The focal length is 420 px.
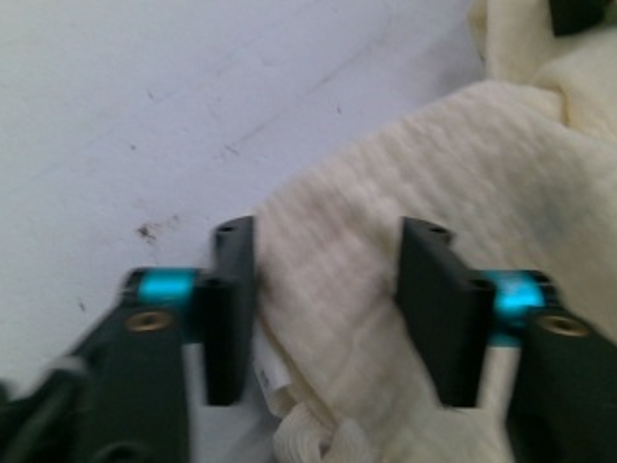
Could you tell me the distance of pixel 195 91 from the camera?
0.157 metres

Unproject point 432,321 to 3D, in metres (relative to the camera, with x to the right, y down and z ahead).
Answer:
(0.024, 0.018, 0.084)

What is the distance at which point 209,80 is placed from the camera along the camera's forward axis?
0.530 ft

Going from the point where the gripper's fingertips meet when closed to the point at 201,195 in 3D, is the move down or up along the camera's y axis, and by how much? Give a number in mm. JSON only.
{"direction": "up", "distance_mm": 19}

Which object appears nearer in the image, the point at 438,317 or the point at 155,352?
the point at 155,352

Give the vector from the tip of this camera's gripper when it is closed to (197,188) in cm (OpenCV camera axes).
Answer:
(-4.0, -2.2, 2.2)

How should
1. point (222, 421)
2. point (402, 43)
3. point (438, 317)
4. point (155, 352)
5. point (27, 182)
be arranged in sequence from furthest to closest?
point (402, 43) → point (27, 182) → point (222, 421) → point (438, 317) → point (155, 352)

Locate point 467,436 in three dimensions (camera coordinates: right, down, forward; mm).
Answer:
(35, 45, 93)

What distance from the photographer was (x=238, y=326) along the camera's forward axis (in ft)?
0.249

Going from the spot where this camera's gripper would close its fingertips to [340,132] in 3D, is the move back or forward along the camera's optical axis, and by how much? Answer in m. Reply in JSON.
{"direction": "forward", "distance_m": 0.044}

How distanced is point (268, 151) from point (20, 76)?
0.317 feet

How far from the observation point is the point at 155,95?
0.153m

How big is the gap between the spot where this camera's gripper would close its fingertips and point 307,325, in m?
0.021

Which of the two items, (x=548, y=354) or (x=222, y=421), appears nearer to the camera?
(x=548, y=354)

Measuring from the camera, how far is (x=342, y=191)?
118mm

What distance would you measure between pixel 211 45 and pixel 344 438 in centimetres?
15.5

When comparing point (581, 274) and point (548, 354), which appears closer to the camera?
point (548, 354)

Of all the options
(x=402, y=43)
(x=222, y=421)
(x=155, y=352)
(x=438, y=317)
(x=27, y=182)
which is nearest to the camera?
(x=155, y=352)

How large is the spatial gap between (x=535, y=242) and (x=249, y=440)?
0.095 m

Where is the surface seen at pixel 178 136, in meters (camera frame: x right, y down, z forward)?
(-0.046, -0.034, 0.145)

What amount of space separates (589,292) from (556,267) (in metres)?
0.010

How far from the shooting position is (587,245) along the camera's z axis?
0.394ft

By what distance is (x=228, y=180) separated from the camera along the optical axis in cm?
13.9

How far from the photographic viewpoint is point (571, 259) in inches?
4.75

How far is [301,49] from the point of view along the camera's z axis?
179mm

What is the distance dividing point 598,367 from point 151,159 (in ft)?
0.425

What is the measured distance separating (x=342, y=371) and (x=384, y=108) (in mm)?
111
